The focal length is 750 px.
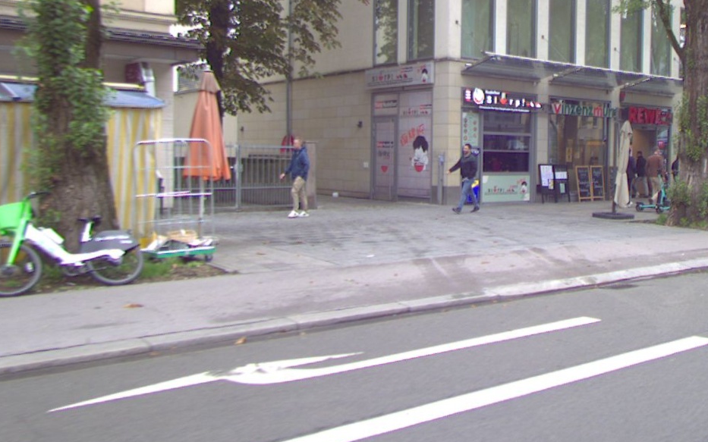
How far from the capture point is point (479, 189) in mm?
22447

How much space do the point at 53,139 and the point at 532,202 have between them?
1670cm

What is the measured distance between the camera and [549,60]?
2174 centimetres

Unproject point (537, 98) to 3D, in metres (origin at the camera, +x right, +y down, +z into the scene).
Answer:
(5.94, -3.78, 23.62)

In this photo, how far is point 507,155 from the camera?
26.6m

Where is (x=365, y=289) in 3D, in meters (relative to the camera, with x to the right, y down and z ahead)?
(0.15, 0.75, 8.80)

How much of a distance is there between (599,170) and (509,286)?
17.8 meters

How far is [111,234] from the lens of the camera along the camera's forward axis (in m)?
9.46

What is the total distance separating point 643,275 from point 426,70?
13075 mm

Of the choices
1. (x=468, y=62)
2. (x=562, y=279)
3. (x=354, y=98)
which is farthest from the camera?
(x=354, y=98)

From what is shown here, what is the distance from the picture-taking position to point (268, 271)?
9.84 meters

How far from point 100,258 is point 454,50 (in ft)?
47.9

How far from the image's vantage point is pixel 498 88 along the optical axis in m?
22.5

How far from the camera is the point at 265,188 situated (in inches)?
842

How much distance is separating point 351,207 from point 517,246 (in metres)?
8.17

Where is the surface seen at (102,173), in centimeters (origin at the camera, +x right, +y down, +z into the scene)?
(-309, -59, 984)

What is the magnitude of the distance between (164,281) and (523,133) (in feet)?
54.5

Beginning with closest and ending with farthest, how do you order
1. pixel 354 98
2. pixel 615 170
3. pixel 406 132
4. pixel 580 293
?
pixel 580 293
pixel 615 170
pixel 406 132
pixel 354 98

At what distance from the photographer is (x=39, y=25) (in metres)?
9.08

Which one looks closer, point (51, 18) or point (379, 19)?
point (51, 18)

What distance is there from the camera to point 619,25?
25.7 metres

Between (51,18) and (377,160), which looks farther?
(377,160)

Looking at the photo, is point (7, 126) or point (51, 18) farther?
point (7, 126)
